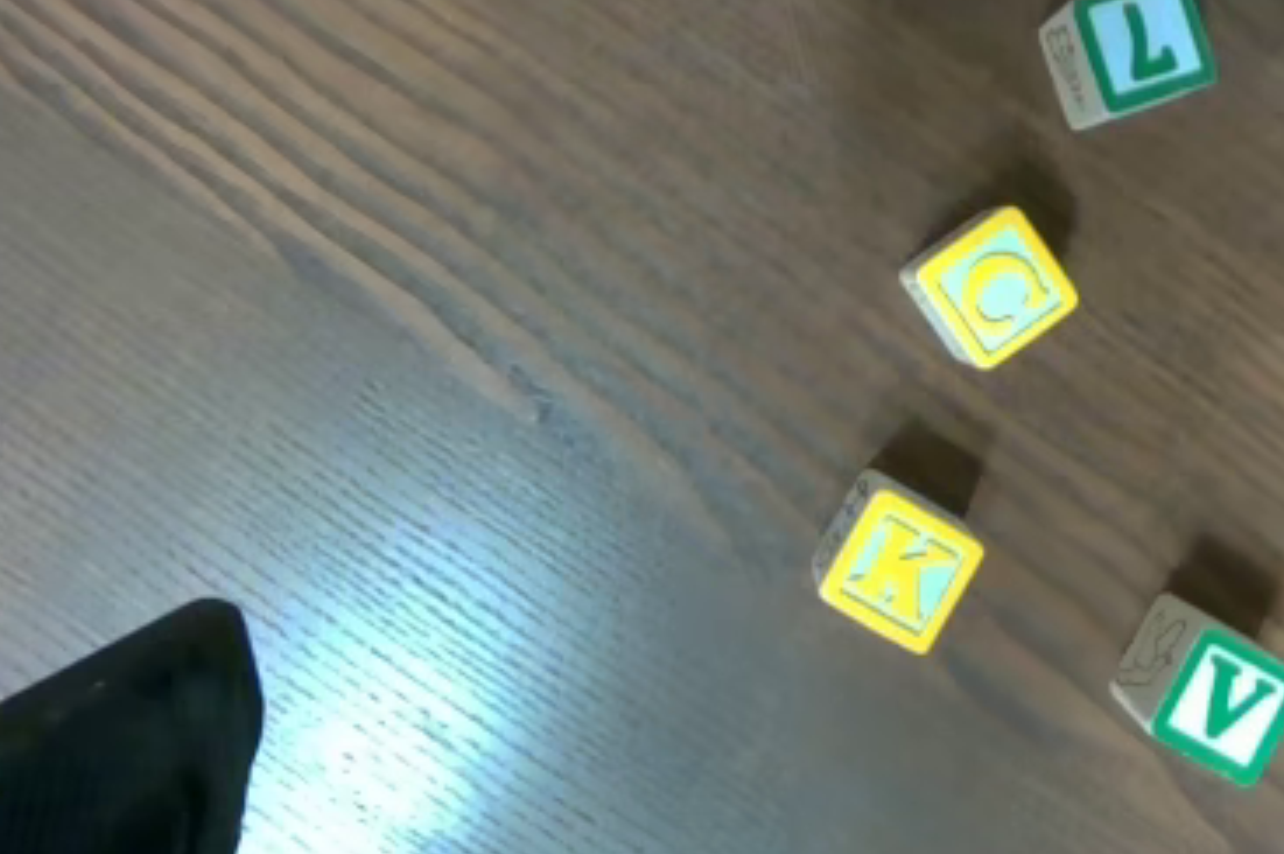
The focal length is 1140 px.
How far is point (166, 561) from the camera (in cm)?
29.0
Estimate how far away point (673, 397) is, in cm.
29.8
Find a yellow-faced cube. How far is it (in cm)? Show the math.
Location: (984, 281)
Endpoints: (934, 328), (1046, 249)
Span in pixels = sqrt((1046 - 934)^2 + (328 - 249)^2) = 137 px
Real span: about 3.3 cm
Depth = focal length * real span / span in pixels = 1140 * 3.3 / 137 = 27.5 cm
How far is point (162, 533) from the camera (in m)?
0.29
